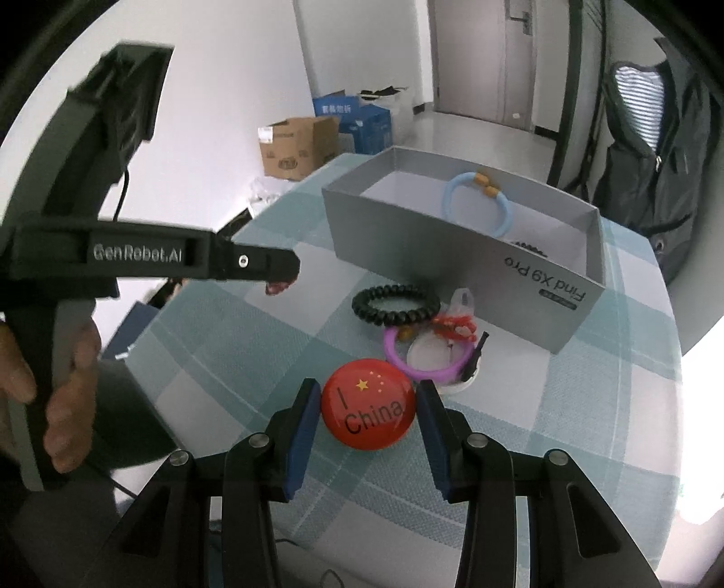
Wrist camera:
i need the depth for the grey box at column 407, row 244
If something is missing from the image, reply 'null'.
16.4 cm
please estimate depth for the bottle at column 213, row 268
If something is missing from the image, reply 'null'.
null
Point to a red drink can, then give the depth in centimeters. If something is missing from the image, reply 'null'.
null
